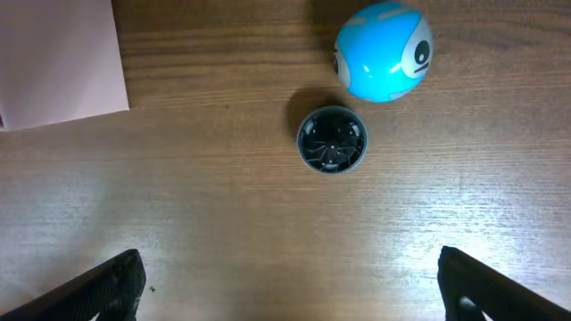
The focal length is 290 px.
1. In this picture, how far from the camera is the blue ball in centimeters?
Looks like 16.2 centimetres.
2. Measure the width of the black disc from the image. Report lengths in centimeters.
Best guess: 5.1 centimetres.
